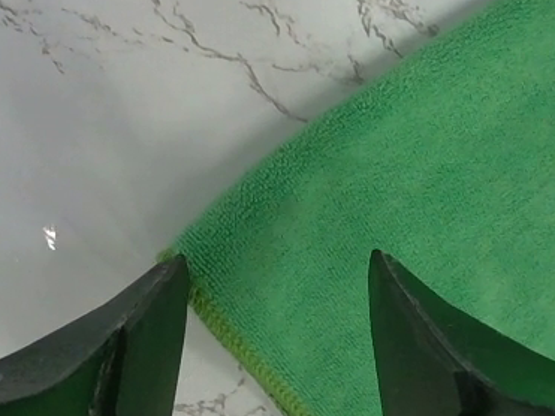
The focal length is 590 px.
Find the depth of the spot at (96, 189).
Answer: roughly 168 mm
Has the spot at (74, 109) got more than 400 mm of space between it and the camera? True or false?
Answer: false
Depth reading at the spot at (368, 237)?
Answer: roughly 185 mm
Which one's nearer, the spot at (328, 228) or the spot at (44, 373)?
Answer: the spot at (44, 373)
